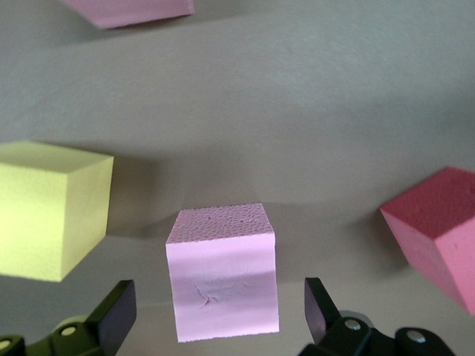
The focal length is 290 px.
1. After giving the photo a quarter turn to the right, is the gripper below or above the pale pink block located at column 107, row 14?
below
2. From the camera's view, which side of the yellow cube located at column 55, row 188, left or right, is farther from the gripper?
left
3. Moving sideways at a steady speed, the yellow cube located at column 55, row 188 would exit the picture slowest by heading which way, right or left?
right
